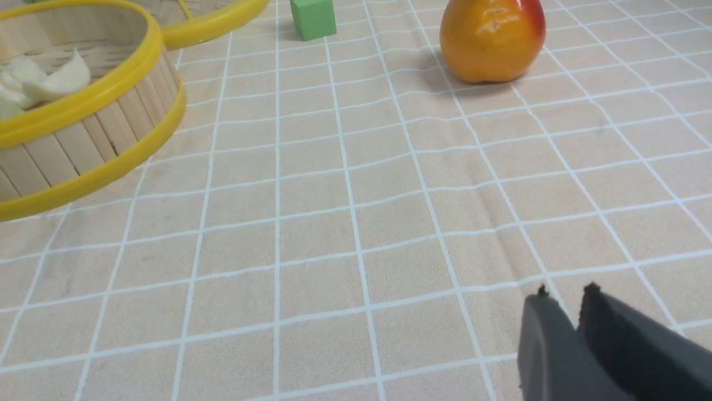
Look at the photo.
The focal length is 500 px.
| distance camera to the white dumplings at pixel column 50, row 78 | 38.0 centimeters |
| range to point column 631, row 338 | 9.0 centimeters |
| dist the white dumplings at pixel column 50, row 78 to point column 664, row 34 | 50.2 centimeters |
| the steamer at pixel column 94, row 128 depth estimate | 33.7 centimeters |
